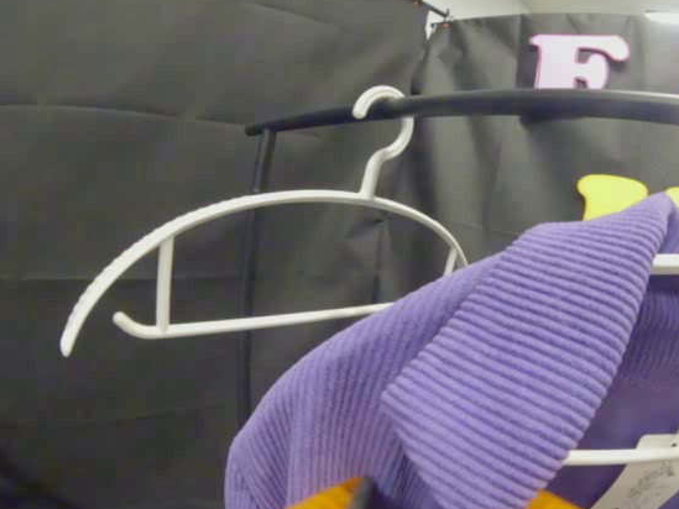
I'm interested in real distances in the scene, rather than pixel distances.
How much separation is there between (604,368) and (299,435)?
0.312ft

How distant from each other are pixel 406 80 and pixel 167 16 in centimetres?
75.5

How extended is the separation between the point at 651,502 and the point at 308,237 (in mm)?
929

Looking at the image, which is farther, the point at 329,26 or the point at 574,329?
the point at 329,26

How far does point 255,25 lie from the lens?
0.878 meters

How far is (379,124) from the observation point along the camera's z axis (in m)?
1.073

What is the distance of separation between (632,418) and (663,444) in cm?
2.4

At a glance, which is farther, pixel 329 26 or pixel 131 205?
pixel 329 26

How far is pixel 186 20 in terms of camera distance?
0.781 m

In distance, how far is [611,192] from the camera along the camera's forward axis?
0.745 metres

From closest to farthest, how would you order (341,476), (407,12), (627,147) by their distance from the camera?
(341,476)
(627,147)
(407,12)

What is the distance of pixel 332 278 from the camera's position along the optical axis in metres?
1.018

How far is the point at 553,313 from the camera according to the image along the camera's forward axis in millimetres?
81

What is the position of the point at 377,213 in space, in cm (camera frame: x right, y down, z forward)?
(10.2, -12.9, 106.6)

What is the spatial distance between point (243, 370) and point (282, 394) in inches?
16.43

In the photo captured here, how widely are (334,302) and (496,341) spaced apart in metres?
0.943

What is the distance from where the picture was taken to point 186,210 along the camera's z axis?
84.3cm

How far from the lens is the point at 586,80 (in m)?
0.804

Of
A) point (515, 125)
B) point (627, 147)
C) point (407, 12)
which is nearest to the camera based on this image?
point (627, 147)

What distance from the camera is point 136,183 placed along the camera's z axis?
0.781m

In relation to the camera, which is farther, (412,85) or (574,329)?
(412,85)

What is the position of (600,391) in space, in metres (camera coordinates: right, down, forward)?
(0.058, 0.035, 0.069)

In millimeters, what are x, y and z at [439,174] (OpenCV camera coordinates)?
(260, -244, 1006)
